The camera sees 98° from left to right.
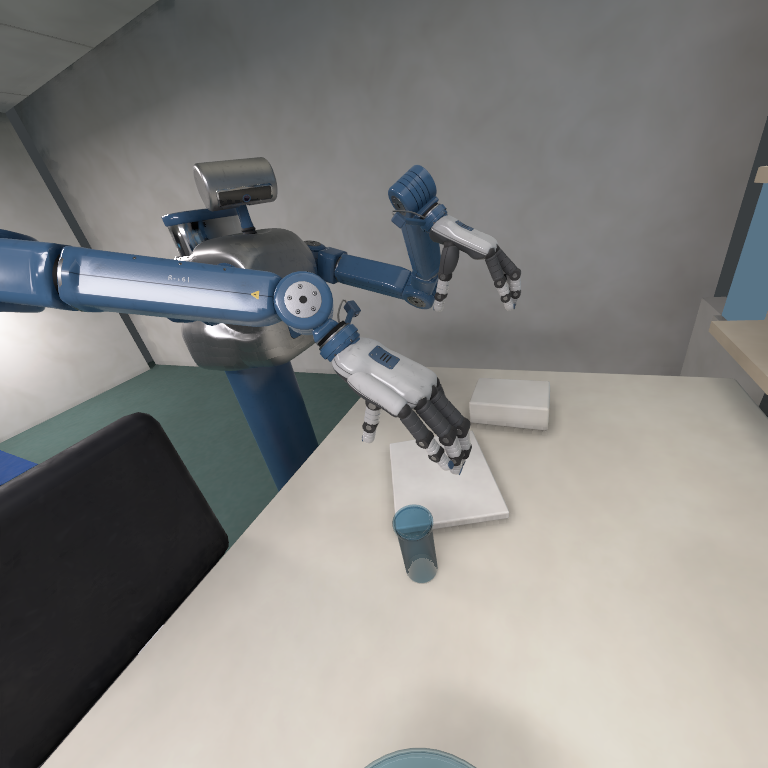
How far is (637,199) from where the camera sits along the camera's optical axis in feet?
6.252

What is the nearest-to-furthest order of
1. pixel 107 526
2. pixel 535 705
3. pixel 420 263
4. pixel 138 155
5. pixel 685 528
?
pixel 535 705 < pixel 107 526 < pixel 685 528 < pixel 420 263 < pixel 138 155

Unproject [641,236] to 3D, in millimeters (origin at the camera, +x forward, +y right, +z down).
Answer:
(1980, 1534, -879)

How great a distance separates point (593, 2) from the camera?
161.7cm

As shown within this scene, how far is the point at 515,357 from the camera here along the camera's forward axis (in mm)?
2664

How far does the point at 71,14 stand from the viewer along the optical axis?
224.4 centimetres

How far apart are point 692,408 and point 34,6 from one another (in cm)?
412.9

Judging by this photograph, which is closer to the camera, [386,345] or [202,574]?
[202,574]

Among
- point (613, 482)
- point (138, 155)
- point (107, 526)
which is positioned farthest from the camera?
point (138, 155)

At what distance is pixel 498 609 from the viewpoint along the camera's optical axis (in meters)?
0.577

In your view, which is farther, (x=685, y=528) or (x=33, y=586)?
(x=685, y=528)

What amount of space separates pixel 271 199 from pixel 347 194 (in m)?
1.797

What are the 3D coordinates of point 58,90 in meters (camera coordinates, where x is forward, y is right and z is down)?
(3.173, -3.109, -2.803)

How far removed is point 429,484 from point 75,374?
5030 millimetres

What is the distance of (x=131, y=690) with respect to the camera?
0.566 m

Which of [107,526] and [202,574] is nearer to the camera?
[107,526]

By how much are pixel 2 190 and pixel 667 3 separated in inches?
218.96

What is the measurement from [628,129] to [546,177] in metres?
0.416

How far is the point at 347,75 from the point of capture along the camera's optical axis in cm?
217.4

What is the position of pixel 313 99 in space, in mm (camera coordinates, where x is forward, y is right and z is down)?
(2325, -493, -1991)

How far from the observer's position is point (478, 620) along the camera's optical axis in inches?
22.35

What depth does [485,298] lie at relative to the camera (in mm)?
2528

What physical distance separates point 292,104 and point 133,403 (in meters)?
3.450
